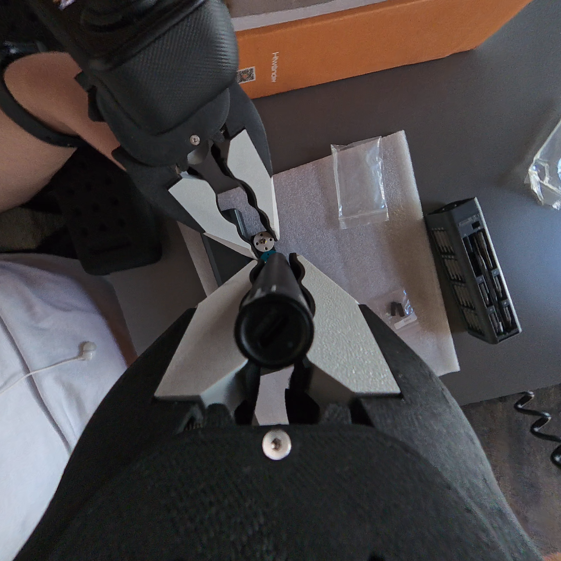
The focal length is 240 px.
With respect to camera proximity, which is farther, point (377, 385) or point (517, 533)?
point (377, 385)

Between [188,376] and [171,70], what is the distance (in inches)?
3.44

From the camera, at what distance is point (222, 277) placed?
0.245 meters

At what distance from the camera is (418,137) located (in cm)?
27.2

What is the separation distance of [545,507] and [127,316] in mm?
2174

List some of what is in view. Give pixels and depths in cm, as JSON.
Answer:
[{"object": "black electric screwdriver", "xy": [274, 318], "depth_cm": 5.8}, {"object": "orange box", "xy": [349, 45], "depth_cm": 20.7}]

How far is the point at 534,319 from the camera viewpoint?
0.314m

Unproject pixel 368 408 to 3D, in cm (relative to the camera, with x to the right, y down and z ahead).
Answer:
(2.3, 3.3, 6.0)

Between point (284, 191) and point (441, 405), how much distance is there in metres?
0.254

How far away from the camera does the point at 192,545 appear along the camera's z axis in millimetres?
38

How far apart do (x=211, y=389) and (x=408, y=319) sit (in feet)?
0.989

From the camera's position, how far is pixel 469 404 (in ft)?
3.714

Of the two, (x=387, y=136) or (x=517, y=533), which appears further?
(x=387, y=136)

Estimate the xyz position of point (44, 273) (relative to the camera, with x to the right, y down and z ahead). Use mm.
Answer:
(-295, -9, 294)

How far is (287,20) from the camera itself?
175 millimetres

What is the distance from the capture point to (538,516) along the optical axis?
1.247 metres

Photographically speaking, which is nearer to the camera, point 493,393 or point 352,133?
point 352,133

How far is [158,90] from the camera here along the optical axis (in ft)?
0.224
